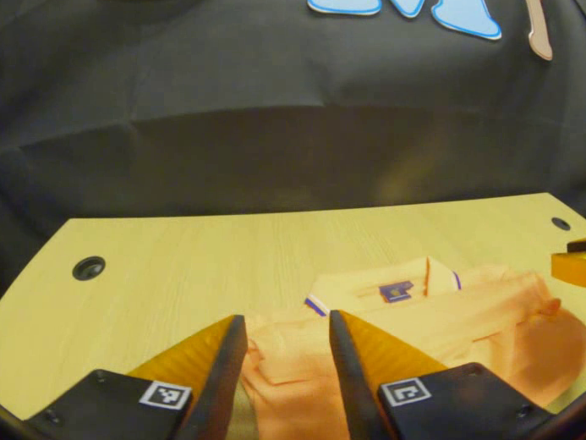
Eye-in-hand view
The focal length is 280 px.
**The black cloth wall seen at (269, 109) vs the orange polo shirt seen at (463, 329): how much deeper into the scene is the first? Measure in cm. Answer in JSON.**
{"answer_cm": 15.7}

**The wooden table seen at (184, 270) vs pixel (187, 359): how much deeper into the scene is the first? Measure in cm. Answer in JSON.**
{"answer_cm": 22.2}

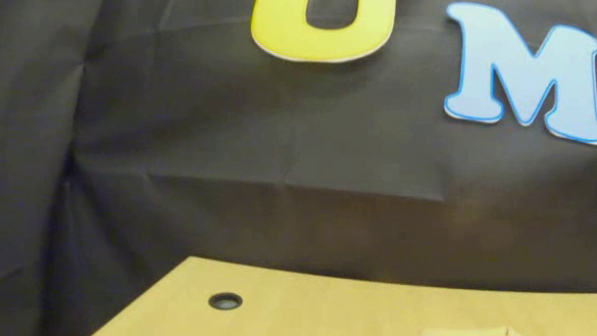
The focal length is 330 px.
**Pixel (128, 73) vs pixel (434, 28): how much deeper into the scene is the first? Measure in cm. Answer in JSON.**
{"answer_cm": 12.5}

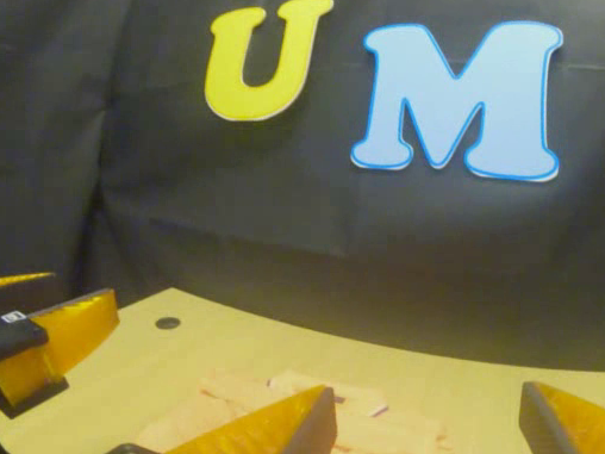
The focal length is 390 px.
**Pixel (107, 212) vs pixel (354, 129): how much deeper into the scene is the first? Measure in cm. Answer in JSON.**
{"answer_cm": 36.5}

